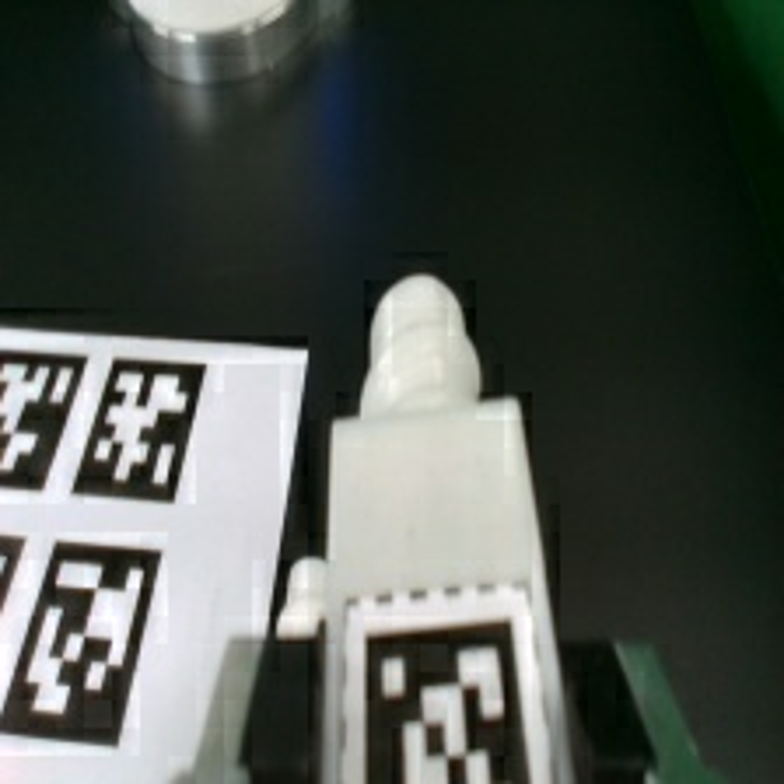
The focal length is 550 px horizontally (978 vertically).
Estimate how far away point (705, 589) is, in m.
0.228
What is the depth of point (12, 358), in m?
0.283
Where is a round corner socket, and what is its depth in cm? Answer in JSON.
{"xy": [246, 50], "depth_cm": 38.4}
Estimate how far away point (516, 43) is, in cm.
40.0
